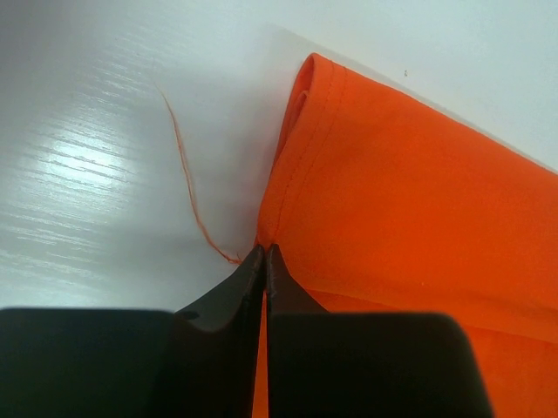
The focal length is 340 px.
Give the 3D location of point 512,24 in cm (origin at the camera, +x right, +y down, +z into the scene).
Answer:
(13.3, -10.7, 19.4)

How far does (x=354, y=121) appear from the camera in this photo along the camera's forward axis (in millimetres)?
158

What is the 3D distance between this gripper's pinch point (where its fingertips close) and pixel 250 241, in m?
0.015

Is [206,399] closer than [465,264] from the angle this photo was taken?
Yes

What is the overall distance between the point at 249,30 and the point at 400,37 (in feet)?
0.258

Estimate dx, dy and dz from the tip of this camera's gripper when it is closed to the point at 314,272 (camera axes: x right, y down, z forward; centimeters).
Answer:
(2.3, 1.3, 2.0)

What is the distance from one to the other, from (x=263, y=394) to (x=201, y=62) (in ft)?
0.422

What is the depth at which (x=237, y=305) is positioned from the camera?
0.270 ft

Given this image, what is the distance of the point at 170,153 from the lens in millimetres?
145

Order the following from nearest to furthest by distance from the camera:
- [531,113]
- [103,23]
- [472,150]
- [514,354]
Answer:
1. [103,23]
2. [472,150]
3. [531,113]
4. [514,354]

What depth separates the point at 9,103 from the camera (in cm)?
12.4

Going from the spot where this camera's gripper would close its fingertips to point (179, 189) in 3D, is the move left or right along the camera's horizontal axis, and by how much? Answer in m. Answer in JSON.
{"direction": "left", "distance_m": 0.037}

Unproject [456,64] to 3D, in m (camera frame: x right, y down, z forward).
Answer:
(0.097, -0.081, 0.186)

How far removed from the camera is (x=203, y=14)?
0.463 ft

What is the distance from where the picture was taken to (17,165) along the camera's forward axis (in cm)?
12.8

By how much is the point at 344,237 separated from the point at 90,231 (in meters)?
0.115

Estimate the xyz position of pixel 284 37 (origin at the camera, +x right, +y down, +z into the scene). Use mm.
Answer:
(3, -79, 153)

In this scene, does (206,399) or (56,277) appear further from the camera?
(56,277)

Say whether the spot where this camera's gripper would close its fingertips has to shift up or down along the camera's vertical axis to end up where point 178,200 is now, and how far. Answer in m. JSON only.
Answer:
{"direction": "up", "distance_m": 0.022}

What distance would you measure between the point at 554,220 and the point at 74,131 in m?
0.277

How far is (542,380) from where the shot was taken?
0.816ft

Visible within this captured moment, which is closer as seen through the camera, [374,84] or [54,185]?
[54,185]

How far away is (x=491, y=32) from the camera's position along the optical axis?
19.0cm

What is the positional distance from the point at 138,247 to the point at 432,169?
0.151m

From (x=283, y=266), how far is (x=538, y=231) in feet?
0.637

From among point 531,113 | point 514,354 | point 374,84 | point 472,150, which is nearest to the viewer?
point 374,84

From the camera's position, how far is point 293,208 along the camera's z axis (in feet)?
0.524
